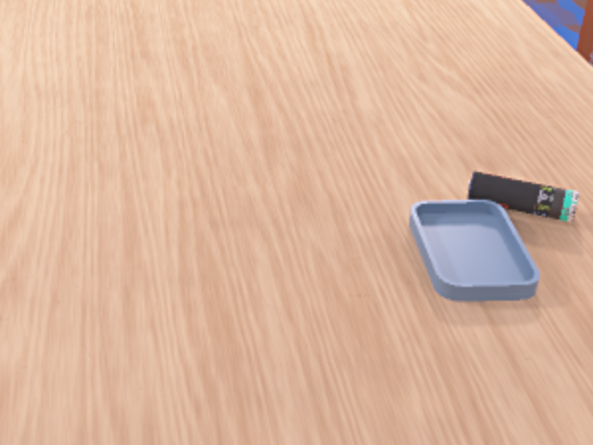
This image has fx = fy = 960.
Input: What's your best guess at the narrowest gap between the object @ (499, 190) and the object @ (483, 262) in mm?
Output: 5 millimeters
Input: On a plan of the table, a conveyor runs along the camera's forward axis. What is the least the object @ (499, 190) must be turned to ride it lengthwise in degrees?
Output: 74°
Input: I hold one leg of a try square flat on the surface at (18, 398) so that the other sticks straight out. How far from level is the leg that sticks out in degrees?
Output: 90°
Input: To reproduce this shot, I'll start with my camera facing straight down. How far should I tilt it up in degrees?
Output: 57°
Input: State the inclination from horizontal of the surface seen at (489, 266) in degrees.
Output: 0°
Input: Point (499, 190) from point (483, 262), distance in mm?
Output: 69 millimeters
